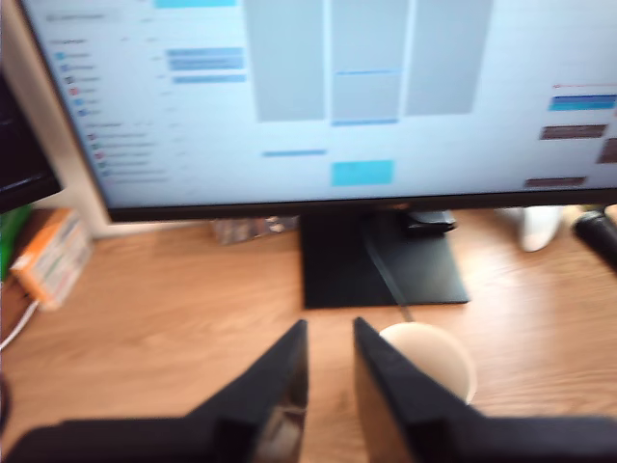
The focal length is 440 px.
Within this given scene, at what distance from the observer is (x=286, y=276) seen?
0.53 metres

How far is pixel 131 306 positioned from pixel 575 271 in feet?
1.71

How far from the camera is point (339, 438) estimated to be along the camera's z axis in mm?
390

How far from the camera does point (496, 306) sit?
0.49m

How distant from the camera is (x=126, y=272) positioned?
0.54 m

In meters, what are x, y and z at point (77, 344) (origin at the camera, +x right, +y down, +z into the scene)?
(-0.247, 0.121, 0.462)

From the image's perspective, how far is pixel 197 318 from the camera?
48.3 cm

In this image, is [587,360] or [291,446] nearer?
[291,446]

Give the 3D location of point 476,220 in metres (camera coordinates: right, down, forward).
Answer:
(0.222, -0.013, 0.590)

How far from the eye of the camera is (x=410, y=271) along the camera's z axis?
1.703 feet

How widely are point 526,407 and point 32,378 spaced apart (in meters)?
0.48

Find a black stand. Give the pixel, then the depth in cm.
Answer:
(380, 265), 52.6 cm

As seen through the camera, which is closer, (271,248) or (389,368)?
(389,368)

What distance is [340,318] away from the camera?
0.48 metres

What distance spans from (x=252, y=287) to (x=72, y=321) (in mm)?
198

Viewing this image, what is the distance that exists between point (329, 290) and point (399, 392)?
41.6 cm

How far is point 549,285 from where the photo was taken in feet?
1.67
